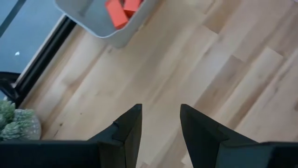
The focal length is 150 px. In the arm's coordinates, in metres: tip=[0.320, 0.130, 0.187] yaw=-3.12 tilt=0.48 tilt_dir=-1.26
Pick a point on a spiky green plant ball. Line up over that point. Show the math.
Spiky green plant ball: at (14, 124)
Where the gripper would land: (169, 105)
Offset right in the picture ≈ -0.248 m
Offset up in the picture ≈ -0.030 m
Picture right, in the arm's axes = (cos(yaw), sin(yaw)) = (cos(-3.12), sin(-3.12)) = (-1.000, -0.022)
Picture up, in the arm's axes = (-sin(yaw), cos(yaw)) = (0.022, -1.000)
Move = offset right × picture right + offset up × picture up = -0.248 × (-1.000, -0.022) + (-0.030) × (0.022, -1.000) = (0.247, 0.035) m
Target = tip + move = (0.320, 0.130) + (0.247, 0.035) = (0.567, 0.165) m
Distance to move = √(0.247² + 0.035²) = 0.249 m
Lined up before the move (within 0.02 m)? 0.249 ≥ 0.02, so no
